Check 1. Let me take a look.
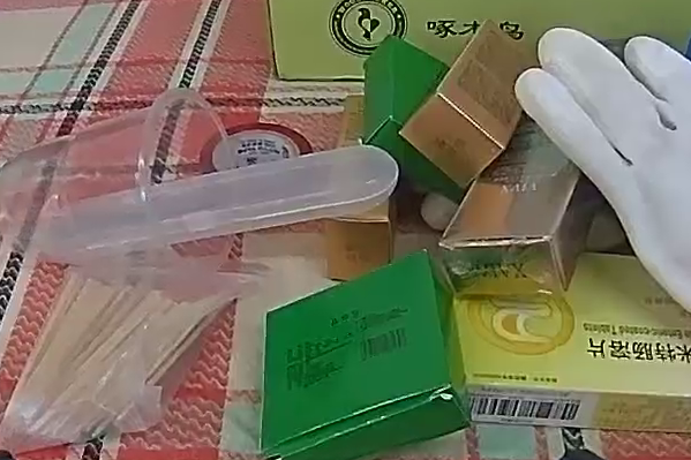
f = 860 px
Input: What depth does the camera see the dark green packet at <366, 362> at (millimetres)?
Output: 250 millimetres
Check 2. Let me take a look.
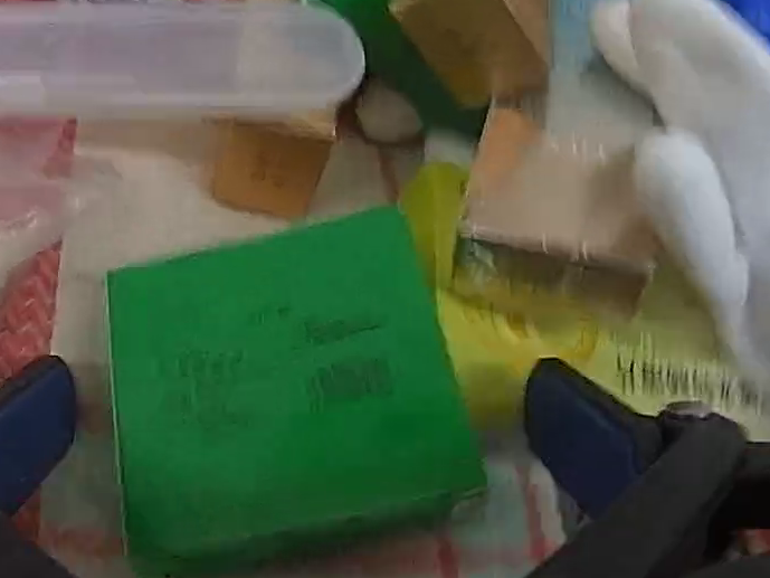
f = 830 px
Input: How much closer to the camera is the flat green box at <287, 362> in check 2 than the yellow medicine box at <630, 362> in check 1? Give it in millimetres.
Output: 115 millimetres
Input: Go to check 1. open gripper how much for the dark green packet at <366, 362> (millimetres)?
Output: 63 millimetres
